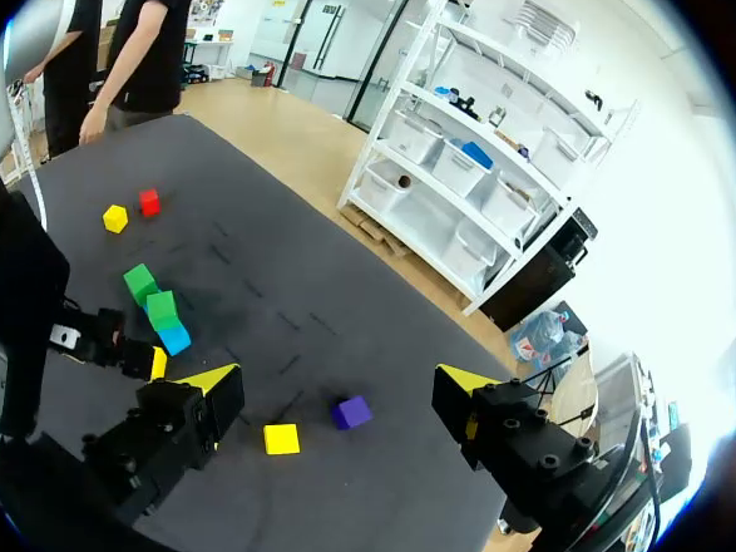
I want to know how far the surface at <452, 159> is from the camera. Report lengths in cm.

126.3 cm.

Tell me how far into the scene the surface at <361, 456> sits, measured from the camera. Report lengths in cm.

25.5 cm.

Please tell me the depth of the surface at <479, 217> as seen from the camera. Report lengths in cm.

133.5 cm.

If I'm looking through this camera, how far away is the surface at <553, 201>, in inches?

53.7 in.

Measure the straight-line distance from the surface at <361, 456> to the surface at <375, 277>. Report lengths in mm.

278 mm.

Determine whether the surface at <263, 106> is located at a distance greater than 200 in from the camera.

No.

